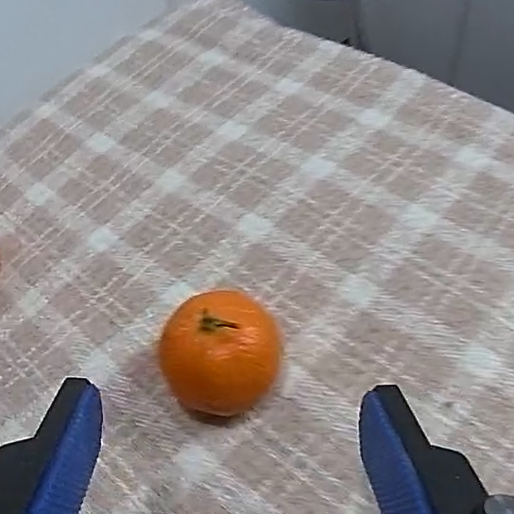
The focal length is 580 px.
Measured across, the stemmed tangerine at 221,365 comes to 3.7 centimetres.
